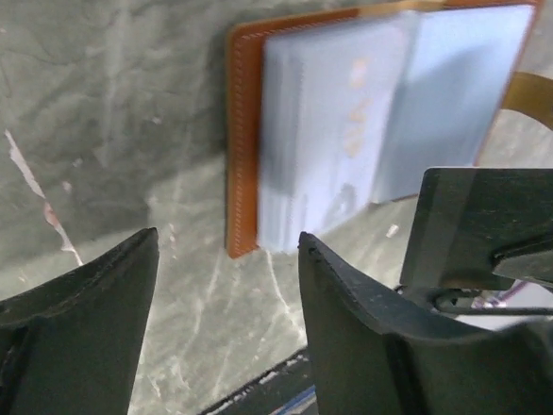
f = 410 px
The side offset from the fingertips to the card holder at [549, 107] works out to 15.7 cm to the right.
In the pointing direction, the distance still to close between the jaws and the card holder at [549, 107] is 7.9 cm.
